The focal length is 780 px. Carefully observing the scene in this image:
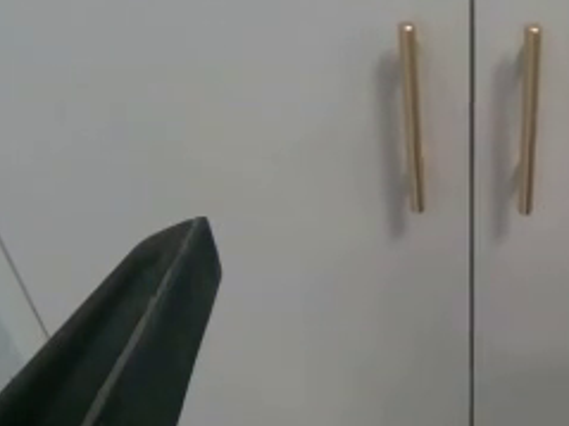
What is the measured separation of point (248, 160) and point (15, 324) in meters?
0.310

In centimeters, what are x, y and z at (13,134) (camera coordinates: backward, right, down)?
(-63.0, -19.5, -5.6)

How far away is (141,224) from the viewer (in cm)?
65.7

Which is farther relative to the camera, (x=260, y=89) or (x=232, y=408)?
(x=232, y=408)

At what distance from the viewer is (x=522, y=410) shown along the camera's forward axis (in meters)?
0.712

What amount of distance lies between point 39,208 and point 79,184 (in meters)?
0.048

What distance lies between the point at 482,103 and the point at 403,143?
0.066m

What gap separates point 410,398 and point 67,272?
32.9 centimetres

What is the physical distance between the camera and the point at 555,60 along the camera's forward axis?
0.495 meters

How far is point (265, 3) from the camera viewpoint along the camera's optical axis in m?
0.519

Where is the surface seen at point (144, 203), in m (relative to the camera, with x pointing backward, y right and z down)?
(-0.645, -0.105, -0.006)

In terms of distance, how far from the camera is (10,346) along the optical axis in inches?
30.57

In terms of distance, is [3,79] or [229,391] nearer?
[3,79]

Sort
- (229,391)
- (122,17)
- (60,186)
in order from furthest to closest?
(229,391)
(60,186)
(122,17)

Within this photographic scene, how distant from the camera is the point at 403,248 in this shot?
2.031ft

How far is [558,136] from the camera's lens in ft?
1.730

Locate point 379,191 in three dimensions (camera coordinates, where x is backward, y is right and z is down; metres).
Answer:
(-0.590, 0.074, -0.016)

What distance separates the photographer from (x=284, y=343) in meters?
0.714

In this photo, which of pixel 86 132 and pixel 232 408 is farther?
pixel 232 408

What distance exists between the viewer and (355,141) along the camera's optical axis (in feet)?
1.863

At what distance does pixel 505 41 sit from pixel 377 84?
0.093 metres

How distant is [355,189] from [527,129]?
0.149m

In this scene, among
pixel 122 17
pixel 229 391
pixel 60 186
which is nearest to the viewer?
pixel 122 17
